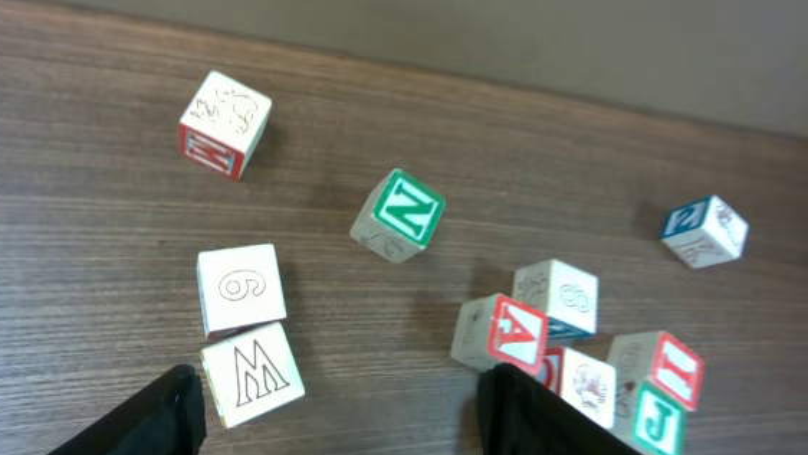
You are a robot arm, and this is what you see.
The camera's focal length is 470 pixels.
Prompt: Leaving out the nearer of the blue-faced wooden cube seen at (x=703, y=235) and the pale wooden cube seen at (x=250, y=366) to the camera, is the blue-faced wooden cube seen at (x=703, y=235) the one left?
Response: Yes

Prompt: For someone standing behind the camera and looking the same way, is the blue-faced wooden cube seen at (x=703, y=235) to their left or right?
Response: Right

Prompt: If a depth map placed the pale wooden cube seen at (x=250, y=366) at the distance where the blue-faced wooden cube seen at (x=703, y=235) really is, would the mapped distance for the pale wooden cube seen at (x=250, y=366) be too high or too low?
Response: Too high

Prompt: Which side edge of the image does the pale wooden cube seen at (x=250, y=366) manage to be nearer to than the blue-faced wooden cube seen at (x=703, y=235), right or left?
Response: Left

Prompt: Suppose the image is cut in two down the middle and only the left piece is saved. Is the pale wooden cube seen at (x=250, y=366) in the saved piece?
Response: Yes

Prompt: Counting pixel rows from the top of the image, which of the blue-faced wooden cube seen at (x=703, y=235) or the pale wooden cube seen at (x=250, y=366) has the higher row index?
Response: The pale wooden cube

